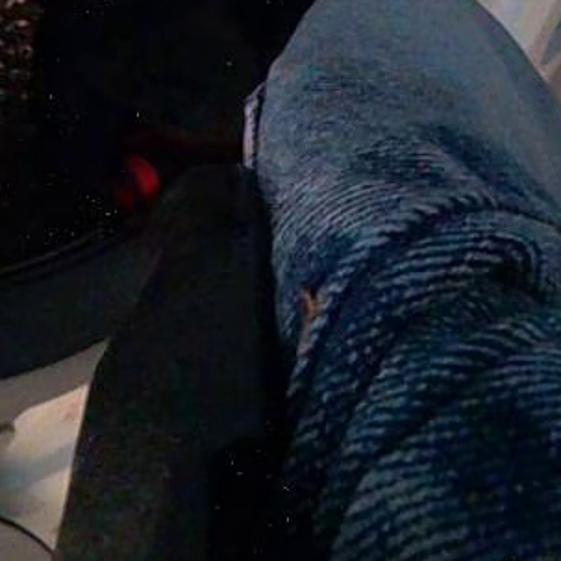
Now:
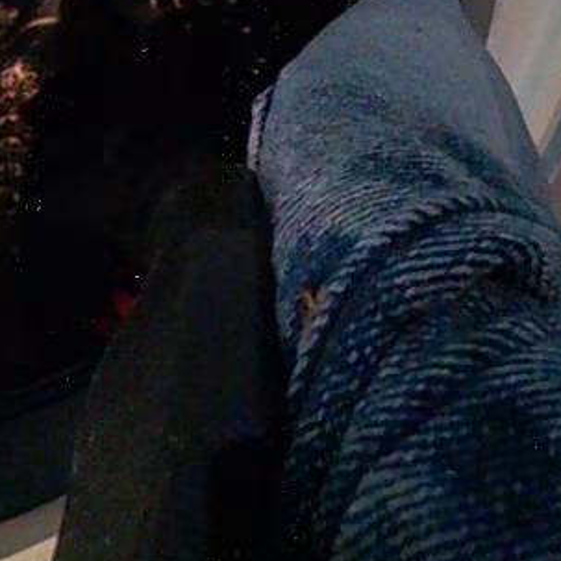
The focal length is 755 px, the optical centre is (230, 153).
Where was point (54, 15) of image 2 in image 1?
out of view
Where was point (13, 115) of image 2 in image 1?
out of view
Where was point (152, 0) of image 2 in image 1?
out of view
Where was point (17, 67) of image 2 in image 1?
out of view
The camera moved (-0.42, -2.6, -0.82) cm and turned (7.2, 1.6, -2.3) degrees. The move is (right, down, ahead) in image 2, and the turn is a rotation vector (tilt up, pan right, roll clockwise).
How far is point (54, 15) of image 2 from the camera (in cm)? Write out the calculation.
Same point in image 1: out of view, so can't triangulate
Depth ≈ 69.9 cm
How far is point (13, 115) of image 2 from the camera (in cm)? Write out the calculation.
Same point in image 1: out of view, so can't triangulate
Depth ≈ 63.8 cm
